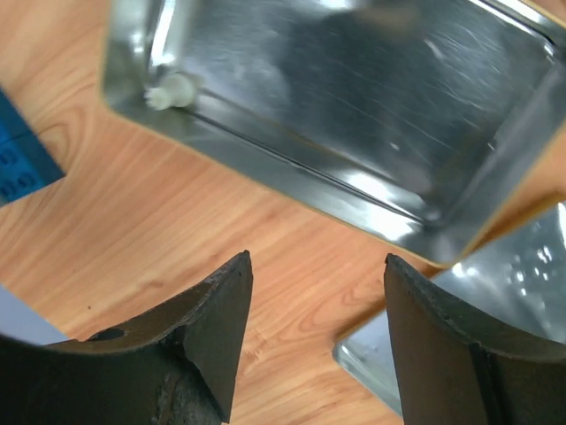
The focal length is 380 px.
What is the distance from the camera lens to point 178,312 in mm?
90

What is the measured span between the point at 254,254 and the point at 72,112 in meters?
0.14

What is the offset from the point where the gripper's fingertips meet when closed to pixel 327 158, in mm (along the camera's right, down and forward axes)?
(13, -51, 74)

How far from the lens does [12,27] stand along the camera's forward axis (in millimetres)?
228

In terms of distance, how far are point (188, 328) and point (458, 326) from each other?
0.184 feet

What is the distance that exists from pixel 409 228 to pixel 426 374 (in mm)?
148

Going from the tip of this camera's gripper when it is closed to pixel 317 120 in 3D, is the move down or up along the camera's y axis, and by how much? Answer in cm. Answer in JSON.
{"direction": "up", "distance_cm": 7.0}

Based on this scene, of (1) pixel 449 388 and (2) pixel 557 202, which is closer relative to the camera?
(1) pixel 449 388

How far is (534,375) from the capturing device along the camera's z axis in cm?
4.4

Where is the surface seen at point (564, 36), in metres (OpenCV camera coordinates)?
(0.128, -0.080, 0.161)

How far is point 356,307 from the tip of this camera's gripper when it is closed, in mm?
136

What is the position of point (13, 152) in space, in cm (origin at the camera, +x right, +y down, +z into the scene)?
(-15.9, -3.5, 24.3)

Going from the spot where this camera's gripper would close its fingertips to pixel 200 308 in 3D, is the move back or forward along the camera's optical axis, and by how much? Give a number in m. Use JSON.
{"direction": "back", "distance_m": 0.057}

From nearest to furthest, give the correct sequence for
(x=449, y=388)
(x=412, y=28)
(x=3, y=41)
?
(x=449, y=388) → (x=412, y=28) → (x=3, y=41)

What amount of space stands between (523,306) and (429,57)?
170 millimetres

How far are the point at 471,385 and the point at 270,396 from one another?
30.2 centimetres

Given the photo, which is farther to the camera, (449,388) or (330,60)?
(330,60)

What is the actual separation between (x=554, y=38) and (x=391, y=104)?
0.08 meters

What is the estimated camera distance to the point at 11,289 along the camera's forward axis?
328 millimetres

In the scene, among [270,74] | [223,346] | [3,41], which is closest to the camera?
[223,346]

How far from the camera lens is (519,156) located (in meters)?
0.20

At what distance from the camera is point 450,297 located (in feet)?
0.31

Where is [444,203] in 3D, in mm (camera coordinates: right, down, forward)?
(97, -6, 220)

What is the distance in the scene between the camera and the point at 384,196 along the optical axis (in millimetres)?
226

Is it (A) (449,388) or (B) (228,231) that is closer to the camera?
(A) (449,388)

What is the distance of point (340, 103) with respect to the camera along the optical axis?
20.8cm

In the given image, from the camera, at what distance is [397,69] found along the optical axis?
0.636 ft
